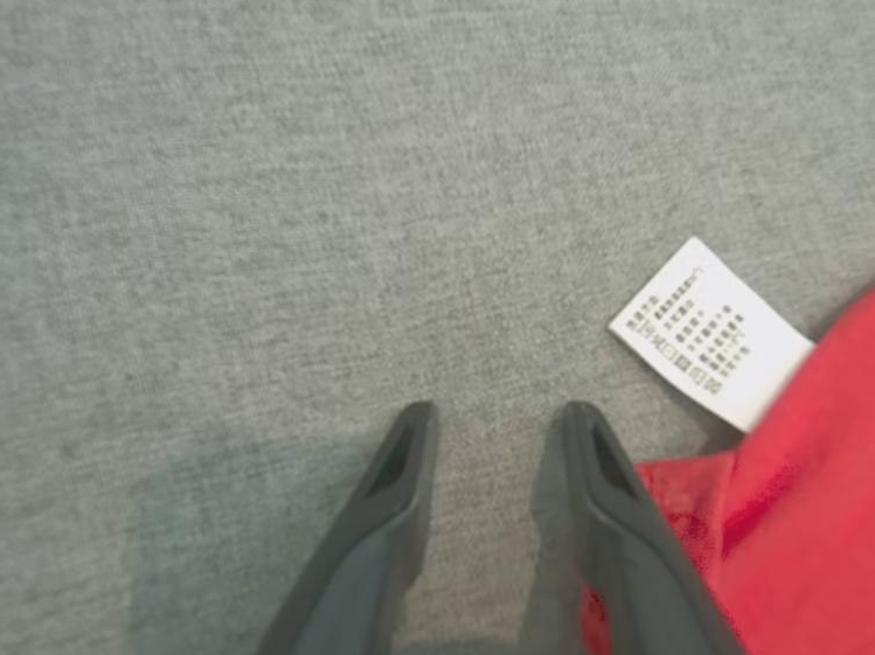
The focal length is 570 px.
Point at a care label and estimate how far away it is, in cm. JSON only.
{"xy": [710, 335], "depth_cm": 10.8}
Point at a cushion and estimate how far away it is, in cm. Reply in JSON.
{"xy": [85, 279], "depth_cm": 8.3}
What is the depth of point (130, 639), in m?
0.079
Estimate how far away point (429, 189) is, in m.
0.099
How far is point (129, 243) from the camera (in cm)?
8.5
